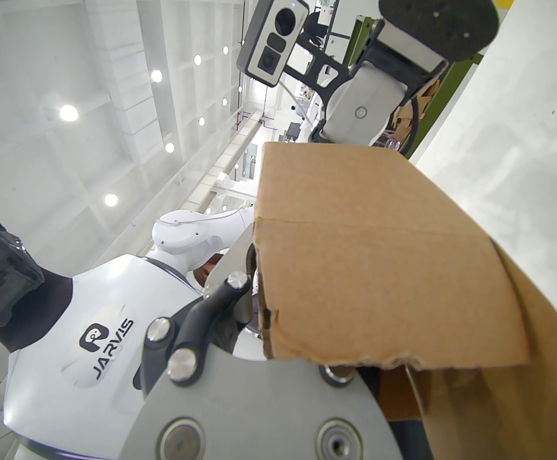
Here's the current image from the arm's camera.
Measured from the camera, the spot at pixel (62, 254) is 3.594 m away.
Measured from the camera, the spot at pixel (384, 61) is 0.124 m away.
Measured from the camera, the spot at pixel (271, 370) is 0.053 m away.
